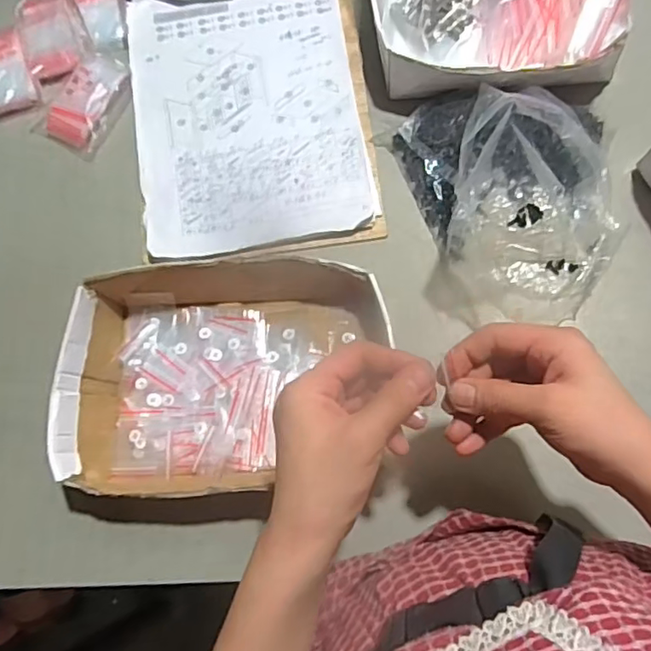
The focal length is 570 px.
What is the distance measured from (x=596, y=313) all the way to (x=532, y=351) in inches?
8.50

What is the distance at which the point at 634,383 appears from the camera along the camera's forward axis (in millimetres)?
488

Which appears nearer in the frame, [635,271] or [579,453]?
[579,453]

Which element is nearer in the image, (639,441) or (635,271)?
(639,441)

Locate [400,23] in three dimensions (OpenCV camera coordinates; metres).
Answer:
(0.079, -0.306, 0.571)

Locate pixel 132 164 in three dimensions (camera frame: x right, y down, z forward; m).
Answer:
(-0.175, -0.154, 0.591)

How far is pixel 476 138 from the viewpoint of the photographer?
1.499 ft

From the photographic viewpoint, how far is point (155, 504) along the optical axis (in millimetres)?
512

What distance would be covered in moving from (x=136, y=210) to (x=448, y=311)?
30.6 centimetres

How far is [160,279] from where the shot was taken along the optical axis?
1.683ft

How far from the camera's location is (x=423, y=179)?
0.532m

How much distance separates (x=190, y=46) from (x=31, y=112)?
16.5 centimetres

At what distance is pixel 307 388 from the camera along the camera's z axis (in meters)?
0.338

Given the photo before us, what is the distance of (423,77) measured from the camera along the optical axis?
53.1cm

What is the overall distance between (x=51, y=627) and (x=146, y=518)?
2.970ft

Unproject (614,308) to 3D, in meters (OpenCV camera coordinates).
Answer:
(0.273, -0.016, 0.495)

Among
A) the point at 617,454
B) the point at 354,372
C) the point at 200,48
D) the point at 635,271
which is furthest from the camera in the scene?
the point at 200,48

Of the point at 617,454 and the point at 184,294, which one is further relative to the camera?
the point at 184,294

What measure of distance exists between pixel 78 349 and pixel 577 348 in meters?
0.386

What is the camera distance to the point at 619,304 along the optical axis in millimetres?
494

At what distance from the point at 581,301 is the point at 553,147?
0.474 ft

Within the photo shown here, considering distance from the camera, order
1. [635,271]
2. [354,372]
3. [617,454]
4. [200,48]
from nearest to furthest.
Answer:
[617,454]
[354,372]
[635,271]
[200,48]

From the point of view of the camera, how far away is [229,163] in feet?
1.877
